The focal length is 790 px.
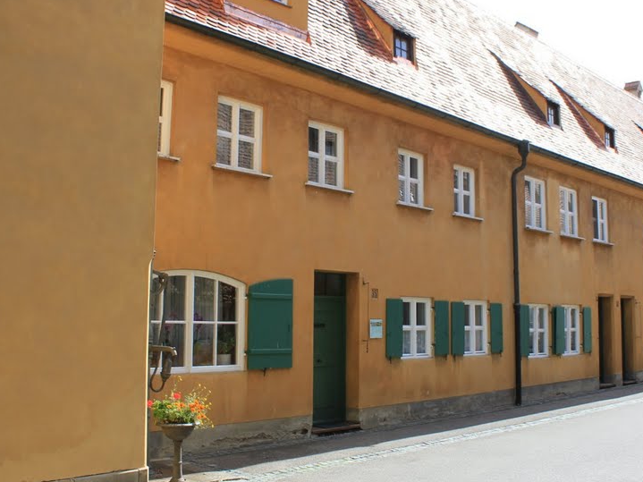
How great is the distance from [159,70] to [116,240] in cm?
189

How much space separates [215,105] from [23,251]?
479 centimetres

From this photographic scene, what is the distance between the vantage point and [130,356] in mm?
7605

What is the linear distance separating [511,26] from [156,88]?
1994 cm

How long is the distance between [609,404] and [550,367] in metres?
1.87

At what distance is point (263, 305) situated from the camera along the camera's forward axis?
11.5 meters

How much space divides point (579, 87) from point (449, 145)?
12758 mm

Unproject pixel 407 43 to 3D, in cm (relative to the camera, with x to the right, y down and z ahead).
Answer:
(178, -411, 1622)

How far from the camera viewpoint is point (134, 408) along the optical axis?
24.9 ft

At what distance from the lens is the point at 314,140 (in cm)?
1292

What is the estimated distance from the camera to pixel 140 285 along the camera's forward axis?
777 cm

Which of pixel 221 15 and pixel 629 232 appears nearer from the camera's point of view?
pixel 221 15

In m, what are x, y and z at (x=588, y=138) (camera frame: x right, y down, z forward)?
(7.67, -2.95, 22.24)

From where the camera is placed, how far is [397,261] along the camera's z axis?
14062 mm

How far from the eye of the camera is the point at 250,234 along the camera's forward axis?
11.5 metres

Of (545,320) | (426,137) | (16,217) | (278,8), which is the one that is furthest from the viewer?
(545,320)

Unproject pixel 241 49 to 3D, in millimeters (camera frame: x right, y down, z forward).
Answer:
(-1118, -2693, 11062)

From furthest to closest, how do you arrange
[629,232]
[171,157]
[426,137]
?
[629,232]
[426,137]
[171,157]

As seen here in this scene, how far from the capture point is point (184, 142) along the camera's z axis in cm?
1075

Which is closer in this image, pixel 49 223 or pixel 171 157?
pixel 49 223

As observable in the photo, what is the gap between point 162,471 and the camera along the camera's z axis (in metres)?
9.43

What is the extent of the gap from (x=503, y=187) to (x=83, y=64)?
11.5 metres

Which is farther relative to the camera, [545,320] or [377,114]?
[545,320]
